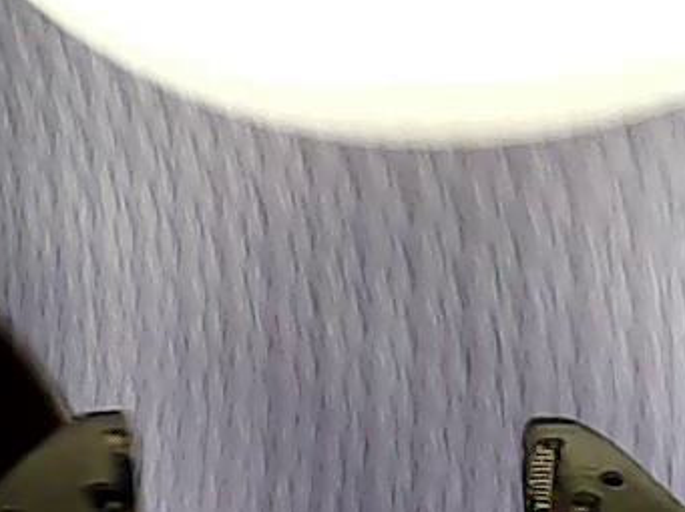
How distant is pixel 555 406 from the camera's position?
18.4 cm

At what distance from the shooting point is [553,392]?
0.602 ft

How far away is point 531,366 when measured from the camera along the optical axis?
185 mm

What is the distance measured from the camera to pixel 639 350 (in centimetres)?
17.8

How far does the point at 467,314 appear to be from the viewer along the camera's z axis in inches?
7.32

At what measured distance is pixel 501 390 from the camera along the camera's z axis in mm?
187

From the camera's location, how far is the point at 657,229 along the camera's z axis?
172 millimetres

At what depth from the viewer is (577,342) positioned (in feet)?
0.595

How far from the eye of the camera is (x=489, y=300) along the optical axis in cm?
18.4
